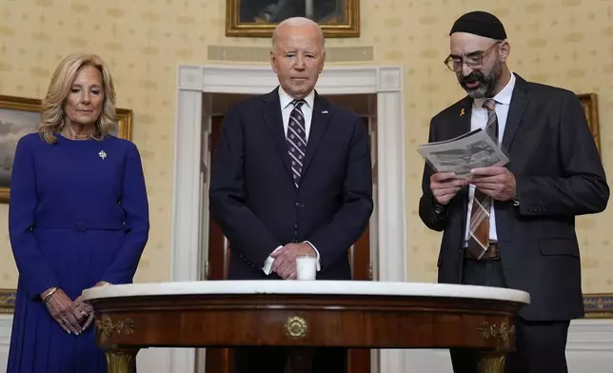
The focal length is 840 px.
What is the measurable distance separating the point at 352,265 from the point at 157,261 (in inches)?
71.8

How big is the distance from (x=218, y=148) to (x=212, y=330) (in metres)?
1.27

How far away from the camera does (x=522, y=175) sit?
9.99ft

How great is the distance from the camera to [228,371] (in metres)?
7.33

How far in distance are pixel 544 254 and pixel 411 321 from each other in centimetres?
95

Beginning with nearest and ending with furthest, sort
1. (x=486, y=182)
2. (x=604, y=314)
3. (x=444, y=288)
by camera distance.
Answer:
(x=444, y=288) → (x=486, y=182) → (x=604, y=314)

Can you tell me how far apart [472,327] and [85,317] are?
152 cm

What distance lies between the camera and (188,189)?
22.2 ft

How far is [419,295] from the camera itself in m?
2.13

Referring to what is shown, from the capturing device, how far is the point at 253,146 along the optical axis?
127 inches

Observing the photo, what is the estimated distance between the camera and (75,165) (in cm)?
329

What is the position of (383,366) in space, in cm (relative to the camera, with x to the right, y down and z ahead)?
(60, 140, 649)

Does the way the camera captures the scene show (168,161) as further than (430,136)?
Yes

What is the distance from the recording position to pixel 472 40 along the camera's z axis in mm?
3152

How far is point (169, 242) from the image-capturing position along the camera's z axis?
262 inches

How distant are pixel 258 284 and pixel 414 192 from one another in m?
4.75

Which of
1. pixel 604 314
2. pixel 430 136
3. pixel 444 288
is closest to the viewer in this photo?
pixel 444 288

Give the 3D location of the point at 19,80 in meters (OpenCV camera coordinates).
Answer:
(-2.17, -0.80, 6.32)

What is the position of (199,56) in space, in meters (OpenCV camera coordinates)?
(-0.89, -1.08, 6.96)

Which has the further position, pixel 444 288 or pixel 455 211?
pixel 455 211

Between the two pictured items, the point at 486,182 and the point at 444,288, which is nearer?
the point at 444,288

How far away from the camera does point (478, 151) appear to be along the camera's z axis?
285 cm

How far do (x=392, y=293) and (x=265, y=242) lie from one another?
0.92m
